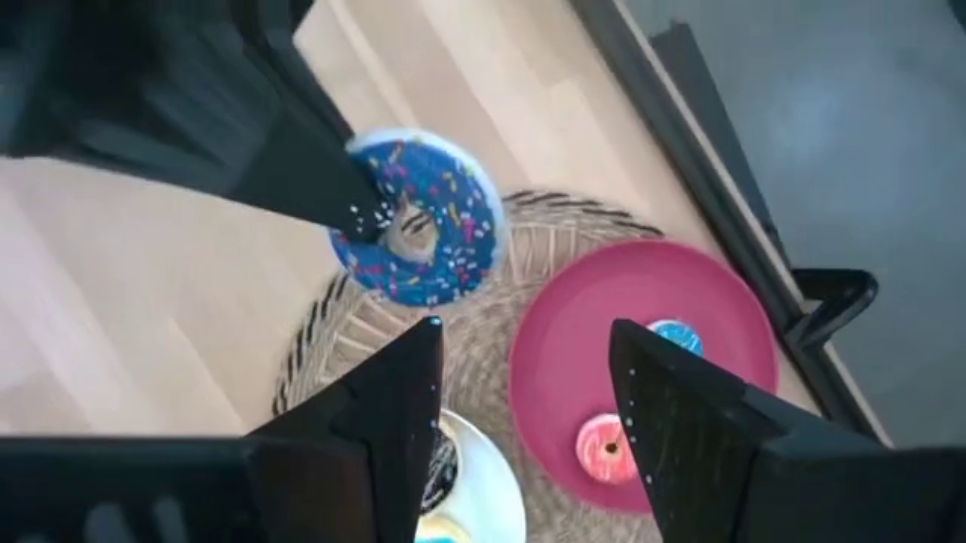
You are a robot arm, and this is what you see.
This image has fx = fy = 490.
- Please tell me how far I should go up or down in the gripper's frame to center on the blue-iced donut near column 415, row 219.
(A) up 2.3 centimetres
(B) down 2.3 centimetres
- A
- Which way is the blue-iced donut near column 415, row 219, left or right of the gripper jaws?
(A) left
(B) right
- A
- depth of the blue-iced donut near column 415, row 219
(A) 13.0 centimetres
(B) 7.2 centimetres
- A
